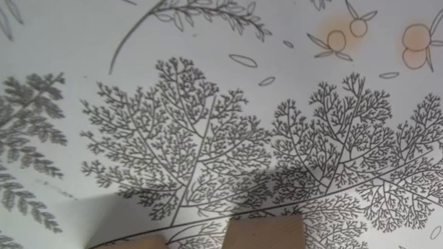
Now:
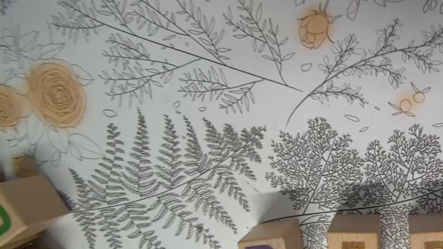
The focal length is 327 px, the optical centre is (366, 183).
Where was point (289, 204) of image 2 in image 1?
[141, 212]
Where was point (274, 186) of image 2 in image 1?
[104, 184]
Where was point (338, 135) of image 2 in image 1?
[220, 91]
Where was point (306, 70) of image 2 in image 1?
out of view
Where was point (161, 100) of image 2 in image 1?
out of view
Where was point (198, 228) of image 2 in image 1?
out of view
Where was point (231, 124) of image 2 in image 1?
out of view
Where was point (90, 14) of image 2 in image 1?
out of view
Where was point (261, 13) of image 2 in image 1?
out of view
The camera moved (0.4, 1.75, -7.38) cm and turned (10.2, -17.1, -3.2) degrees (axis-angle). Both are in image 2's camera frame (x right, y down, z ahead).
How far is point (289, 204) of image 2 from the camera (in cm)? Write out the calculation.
Match in image 1: (141, 212)
Lens distortion: small
With the camera's turn undone = (141, 212) rotated by (-10.2, 17.1, 3.2) degrees = (257, 255)
Parallax in y = 255 − 204 = 51 px
Pixels from centre = 255 − 183 = 72 px
Depth = (focal length × move down − pixels from centre × move ahead) / parallax = (327 × 1.75 − 72 × (-7.38)) / 51 = (572.25 − (-531.36)) / 51 = 1103.61 / 51 = 21.6 cm
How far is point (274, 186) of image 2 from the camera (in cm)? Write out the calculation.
Match in image 1: (104, 184)
Lens distortion: small
With the camera's turn undone = (104, 184) rotated by (-10.2, 17.1, 3.2) degrees = (233, 228)
Parallax in y = 228 − 186 = 42 px
Pixels from centre = 228 − 183 = 45 px
Depth = (focal length × move down − pixels from centre × move ahead) / parallax = (327 × 1.75 − 45 × (-7.38)) / 42 = (572.25 − (-332.1)) / 42 = 904.35 / 42 = 21.5 cm
